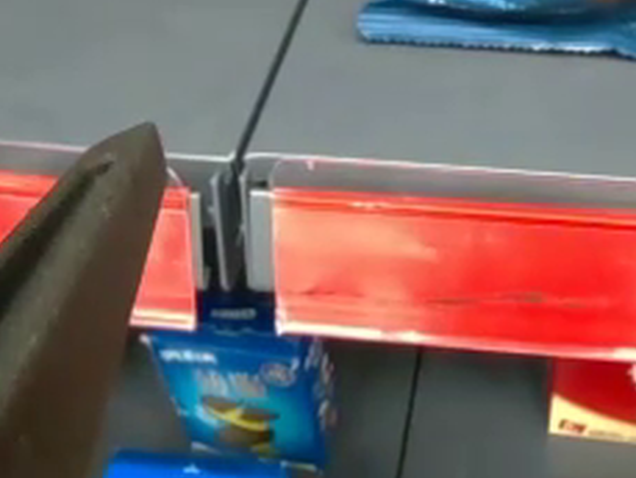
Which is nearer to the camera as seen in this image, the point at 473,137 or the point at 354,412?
the point at 473,137

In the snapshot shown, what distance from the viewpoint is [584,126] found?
257 mm

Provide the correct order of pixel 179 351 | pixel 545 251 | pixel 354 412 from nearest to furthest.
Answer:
1. pixel 545 251
2. pixel 179 351
3. pixel 354 412

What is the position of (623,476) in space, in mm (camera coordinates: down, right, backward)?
(170, 218, -631)

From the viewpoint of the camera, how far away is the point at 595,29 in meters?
0.279

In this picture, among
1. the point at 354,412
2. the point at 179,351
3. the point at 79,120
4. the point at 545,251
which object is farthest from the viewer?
the point at 354,412

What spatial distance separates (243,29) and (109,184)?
8.28 inches

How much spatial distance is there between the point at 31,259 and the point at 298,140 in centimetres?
17.3

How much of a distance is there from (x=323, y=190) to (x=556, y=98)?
78mm

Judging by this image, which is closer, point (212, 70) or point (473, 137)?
point (473, 137)

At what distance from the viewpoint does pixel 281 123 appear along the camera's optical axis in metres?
0.273

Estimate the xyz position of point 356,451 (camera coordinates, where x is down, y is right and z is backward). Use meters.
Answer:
(0.154, 0.031, -0.674)

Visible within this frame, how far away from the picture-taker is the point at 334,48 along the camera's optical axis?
29.6cm

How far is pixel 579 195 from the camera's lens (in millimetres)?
242

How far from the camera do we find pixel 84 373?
0.321 ft

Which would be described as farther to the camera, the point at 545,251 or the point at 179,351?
the point at 179,351

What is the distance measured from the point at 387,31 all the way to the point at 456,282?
3.65 inches

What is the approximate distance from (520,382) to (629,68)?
45.3cm

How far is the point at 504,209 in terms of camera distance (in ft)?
0.786

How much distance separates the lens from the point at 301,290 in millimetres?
261

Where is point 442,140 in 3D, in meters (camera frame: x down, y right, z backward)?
(-0.029, 0.037, -0.260)

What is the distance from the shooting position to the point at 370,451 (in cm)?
67.2

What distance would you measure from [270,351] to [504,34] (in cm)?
32.8
